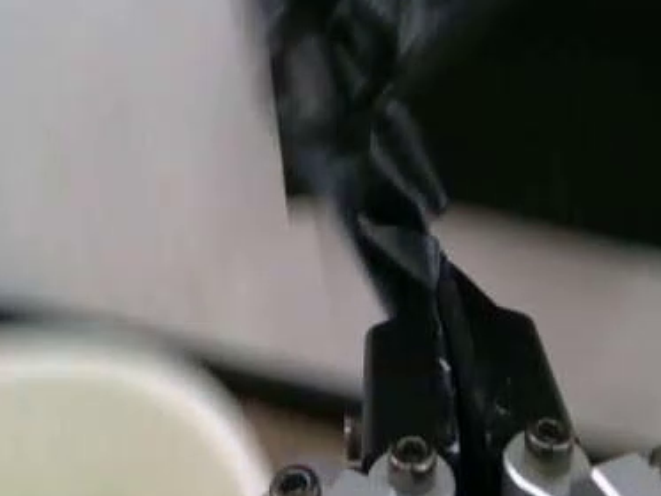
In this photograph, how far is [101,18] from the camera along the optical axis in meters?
0.53

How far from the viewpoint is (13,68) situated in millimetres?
584

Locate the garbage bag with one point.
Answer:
(388, 195)

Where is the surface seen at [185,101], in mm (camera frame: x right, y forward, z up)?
(-124, 521, 95)

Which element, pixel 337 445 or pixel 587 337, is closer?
pixel 587 337

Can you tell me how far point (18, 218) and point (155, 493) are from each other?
0.48 metres

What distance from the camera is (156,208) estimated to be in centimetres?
57.6

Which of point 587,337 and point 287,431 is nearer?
point 587,337

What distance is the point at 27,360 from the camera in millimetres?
272

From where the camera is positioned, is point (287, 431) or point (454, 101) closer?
point (454, 101)

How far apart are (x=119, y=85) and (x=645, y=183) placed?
17.33 inches

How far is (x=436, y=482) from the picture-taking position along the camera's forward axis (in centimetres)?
8.4

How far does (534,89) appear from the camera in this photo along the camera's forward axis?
37.4cm

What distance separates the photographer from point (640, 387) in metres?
0.45

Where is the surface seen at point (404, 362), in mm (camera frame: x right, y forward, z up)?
(14, 107, -16)

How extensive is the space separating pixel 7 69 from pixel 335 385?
38.9 centimetres

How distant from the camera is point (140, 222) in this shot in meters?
0.59
